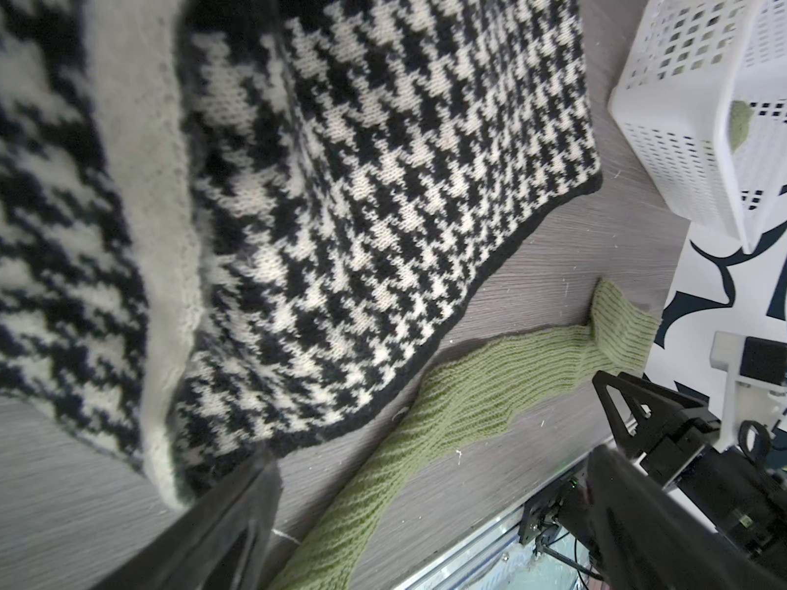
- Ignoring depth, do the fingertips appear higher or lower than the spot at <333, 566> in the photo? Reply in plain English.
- In the photo, the fingertips appear higher than the spot at <333, 566>.
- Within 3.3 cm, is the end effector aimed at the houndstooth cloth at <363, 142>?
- No
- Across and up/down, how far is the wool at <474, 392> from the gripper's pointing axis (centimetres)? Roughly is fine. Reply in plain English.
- It's 4 cm to the right and 13 cm down.
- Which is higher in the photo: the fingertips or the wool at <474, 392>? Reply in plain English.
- The wool at <474, 392> is higher in the photo.
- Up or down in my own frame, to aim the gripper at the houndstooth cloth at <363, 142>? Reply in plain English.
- It's up.
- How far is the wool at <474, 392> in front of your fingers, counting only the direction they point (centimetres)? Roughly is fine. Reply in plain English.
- About 16 cm.
